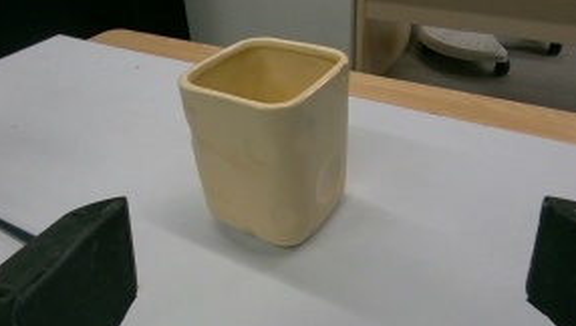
- Need the farther of the surface at (x=47, y=258) and the surface at (x=470, y=282) from the camera.
- the surface at (x=470, y=282)
- Tell me if the surface at (x=371, y=35) is nearer to the camera than 2000 millimeters.
- yep
- Estimate, in the real 3D scene, the distance from the surface at (x=339, y=99) to the surface at (x=470, y=282).
- 134 millimeters
- In this picture, how far from the camera is the surface at (x=303, y=260)?
- 278 millimeters
